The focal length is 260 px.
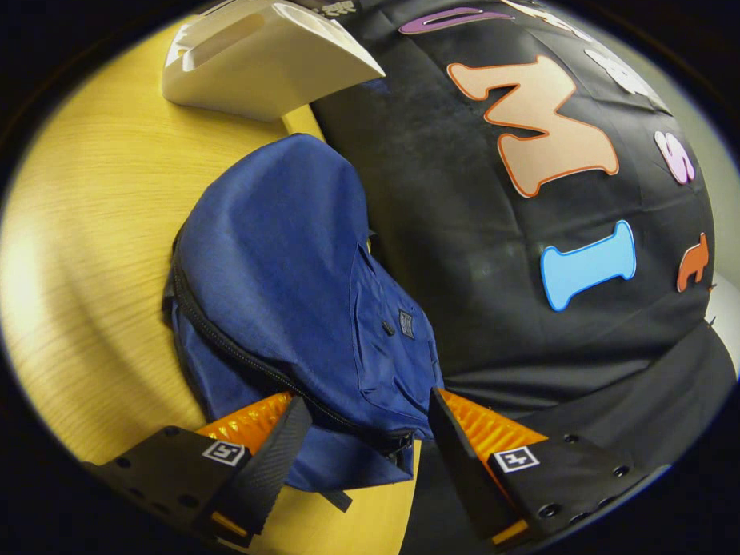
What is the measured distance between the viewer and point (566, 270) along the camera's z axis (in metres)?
0.450

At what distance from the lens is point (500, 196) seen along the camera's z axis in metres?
0.439

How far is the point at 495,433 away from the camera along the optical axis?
0.075 metres

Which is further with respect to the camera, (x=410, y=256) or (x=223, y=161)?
(x=410, y=256)

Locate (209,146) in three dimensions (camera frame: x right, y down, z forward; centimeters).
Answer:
(-15.5, -14.2, 17.8)

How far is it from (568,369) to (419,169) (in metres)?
0.710

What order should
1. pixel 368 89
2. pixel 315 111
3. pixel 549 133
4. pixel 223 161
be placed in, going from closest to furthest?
pixel 223 161 → pixel 549 133 → pixel 368 89 → pixel 315 111

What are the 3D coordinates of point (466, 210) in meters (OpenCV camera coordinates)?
(0.193, -0.153, 0.471)

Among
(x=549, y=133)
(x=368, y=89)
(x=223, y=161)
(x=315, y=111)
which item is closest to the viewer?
(x=223, y=161)

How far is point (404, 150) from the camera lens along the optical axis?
0.469 metres

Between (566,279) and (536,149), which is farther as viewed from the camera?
(566,279)

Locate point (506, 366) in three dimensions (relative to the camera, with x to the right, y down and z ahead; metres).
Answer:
(0.356, 0.265, 0.564)

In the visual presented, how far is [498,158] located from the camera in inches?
16.19

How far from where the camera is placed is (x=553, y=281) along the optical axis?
1.532ft

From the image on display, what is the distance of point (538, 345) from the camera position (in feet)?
1.712

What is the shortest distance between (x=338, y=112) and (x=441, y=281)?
0.516 meters

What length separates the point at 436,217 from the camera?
0.496 m

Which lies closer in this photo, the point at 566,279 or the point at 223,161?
the point at 223,161

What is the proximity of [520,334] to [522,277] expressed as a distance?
0.166 meters

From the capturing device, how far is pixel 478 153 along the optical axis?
0.421 meters

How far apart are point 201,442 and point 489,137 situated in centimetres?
59.6

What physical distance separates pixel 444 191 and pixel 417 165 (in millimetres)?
84

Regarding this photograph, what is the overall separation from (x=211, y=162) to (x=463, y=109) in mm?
480
